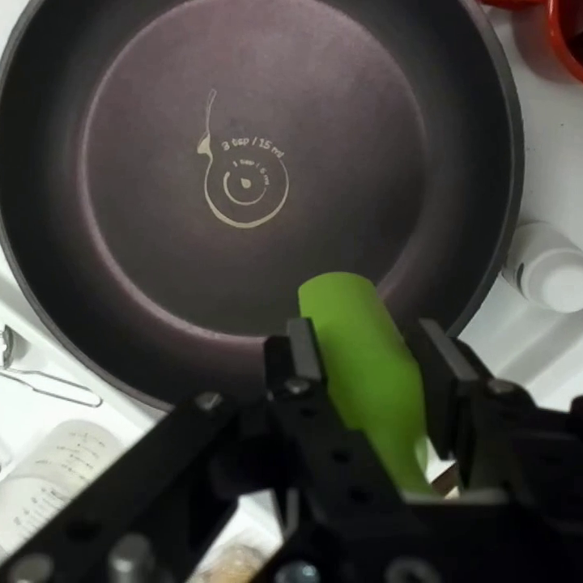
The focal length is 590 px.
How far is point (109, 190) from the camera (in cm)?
41.2
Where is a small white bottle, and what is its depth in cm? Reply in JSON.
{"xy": [554, 276], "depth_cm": 32.5}
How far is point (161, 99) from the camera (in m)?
0.39
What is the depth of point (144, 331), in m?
0.43
